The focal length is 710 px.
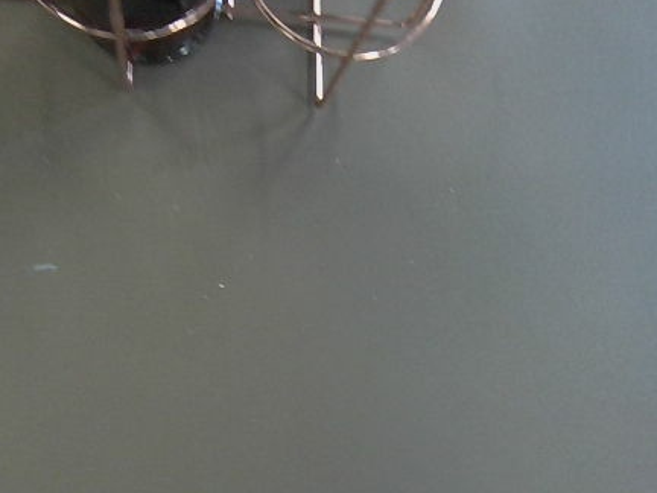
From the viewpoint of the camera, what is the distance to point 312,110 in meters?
0.337

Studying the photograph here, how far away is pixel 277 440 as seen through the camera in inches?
12.16

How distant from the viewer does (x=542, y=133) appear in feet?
1.191

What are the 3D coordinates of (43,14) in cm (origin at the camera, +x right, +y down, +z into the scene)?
(-12.6, -10.3, 31.4)

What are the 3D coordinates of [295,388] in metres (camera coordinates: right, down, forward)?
(-0.015, 0.064, 0.314)

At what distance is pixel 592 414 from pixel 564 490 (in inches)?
1.54

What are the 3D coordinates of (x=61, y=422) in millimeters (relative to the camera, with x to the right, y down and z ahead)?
(-112, 74, 290)

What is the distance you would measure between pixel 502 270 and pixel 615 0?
162 mm

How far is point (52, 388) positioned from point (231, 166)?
0.407ft

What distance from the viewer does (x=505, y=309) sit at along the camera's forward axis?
344 mm

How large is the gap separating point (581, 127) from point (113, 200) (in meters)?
0.235

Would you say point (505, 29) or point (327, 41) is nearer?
point (327, 41)

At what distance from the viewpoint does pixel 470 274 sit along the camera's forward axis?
1.122 ft

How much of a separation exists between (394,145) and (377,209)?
0.033 m

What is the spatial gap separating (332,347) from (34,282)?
133 millimetres

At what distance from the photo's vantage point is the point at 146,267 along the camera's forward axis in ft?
1.009

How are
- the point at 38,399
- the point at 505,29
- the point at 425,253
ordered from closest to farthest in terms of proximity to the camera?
the point at 38,399
the point at 425,253
the point at 505,29

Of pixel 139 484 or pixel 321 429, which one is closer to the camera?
pixel 139 484

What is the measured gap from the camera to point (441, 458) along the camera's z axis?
325 millimetres

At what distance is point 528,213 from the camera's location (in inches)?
13.95

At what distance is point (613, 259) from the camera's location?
361mm

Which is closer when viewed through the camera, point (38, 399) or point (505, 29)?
point (38, 399)

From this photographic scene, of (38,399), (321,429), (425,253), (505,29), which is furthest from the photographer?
(505,29)
